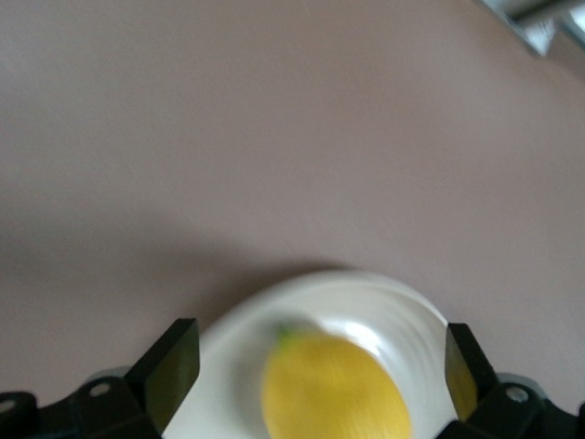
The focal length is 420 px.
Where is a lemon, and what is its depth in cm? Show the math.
Position in the image: (326, 389)
Edge pixels: (263, 386), (395, 386)
Span in the image = 395 − 263 = 132 px
Physical span ≈ 6.5 cm
Depth = focal length × physical span / span in the image = 420 × 6.5 / 132 = 20.7 cm
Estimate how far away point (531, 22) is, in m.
0.305
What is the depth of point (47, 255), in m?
0.187
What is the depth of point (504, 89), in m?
0.315
